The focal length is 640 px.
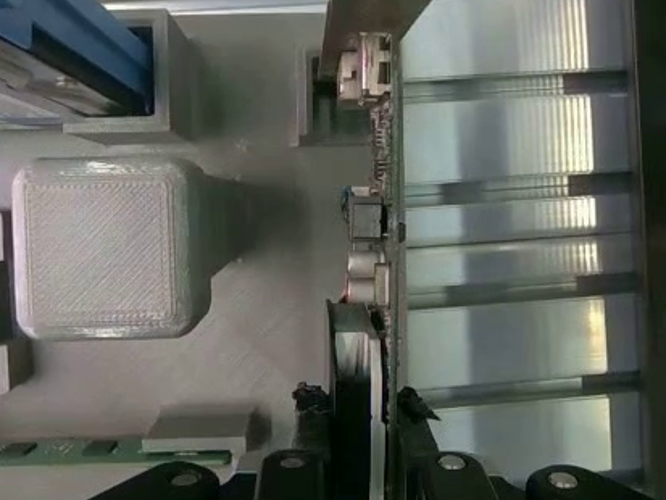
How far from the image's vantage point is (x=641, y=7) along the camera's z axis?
22.6 centimetres

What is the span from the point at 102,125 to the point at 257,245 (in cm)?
7.2

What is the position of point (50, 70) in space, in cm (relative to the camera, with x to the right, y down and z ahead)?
(-6.2, -3.9, 13.6)

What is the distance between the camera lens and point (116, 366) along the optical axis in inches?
9.46

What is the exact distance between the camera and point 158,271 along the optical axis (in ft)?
0.320

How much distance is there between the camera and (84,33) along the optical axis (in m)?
0.145

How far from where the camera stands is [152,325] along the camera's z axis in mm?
99

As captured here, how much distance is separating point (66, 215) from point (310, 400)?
72 mm

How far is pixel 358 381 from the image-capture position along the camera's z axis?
139mm

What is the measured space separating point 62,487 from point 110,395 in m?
0.038

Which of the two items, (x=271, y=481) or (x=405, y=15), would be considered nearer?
(x=271, y=481)

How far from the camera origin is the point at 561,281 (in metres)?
0.251

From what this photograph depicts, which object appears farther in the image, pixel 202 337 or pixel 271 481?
pixel 202 337

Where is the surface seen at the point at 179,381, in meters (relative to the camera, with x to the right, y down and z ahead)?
(-0.058, 0.049, 0.242)

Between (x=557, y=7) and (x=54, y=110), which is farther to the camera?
(x=557, y=7)

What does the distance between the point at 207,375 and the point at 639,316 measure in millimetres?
167

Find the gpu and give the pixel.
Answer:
(368, 195)

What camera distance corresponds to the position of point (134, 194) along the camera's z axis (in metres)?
0.097
